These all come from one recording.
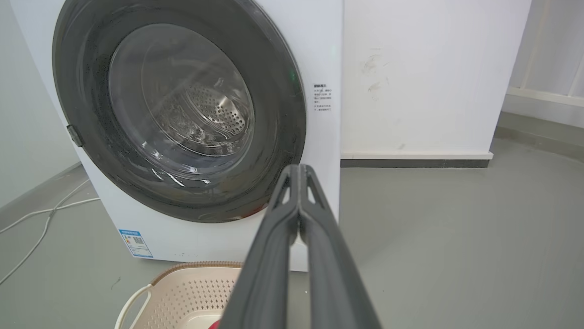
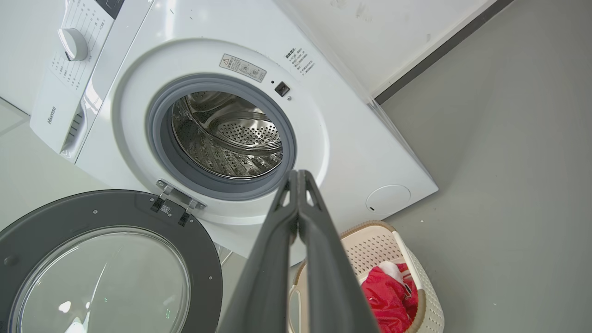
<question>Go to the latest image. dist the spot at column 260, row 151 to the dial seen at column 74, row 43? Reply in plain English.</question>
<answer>Around 23.7 in, point to point.</answer>
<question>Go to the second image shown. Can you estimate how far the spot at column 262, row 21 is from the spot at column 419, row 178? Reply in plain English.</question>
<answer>Looks like 18.9 in.</answer>
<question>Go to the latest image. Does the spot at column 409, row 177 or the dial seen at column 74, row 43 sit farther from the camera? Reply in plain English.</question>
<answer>The spot at column 409, row 177 is deeper.</answer>
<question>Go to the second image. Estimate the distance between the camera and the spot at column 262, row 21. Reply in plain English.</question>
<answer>Roughly 14.2 in.</answer>
